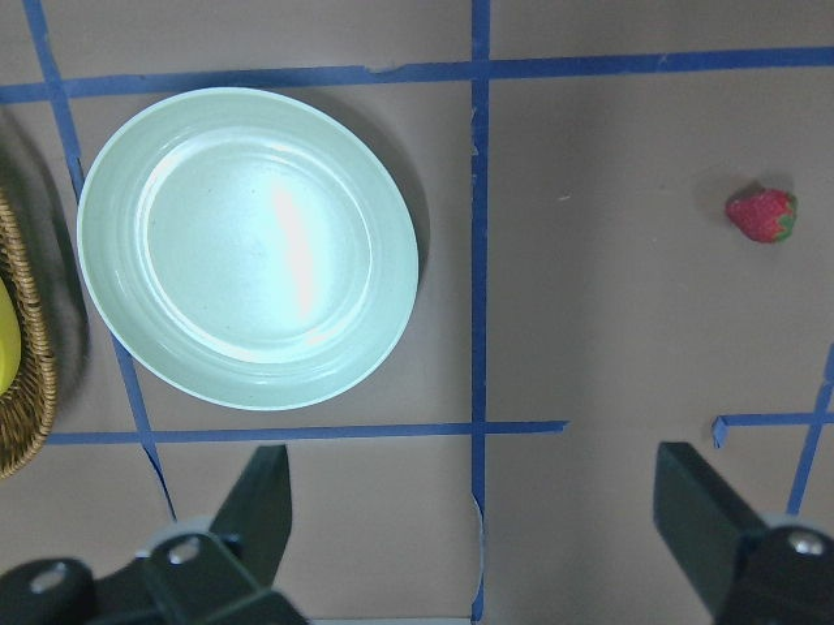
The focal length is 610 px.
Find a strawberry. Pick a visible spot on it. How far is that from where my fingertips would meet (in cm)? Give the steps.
Where the fingertips would meet: pixel (471, 458), depth ≈ 15.9 cm
Strawberry: pixel (762, 215), depth ≈ 34.1 cm
Ahead = object depth - fingertip depth = 34.1 - 15.9 = 18.2 cm
Right of the fingertips ≈ 17.7 cm
Down from the fingertips ≈ -9.2 cm
Straight-line distance = sqrt(ahead^2 + right^2 + down^2) = sqrt(18.2^2 + 17.7^2 + (-9.2)^2) = 27.0 cm
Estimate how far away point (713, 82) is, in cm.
33.5
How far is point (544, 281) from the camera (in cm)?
38.4
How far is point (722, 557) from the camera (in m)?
0.111
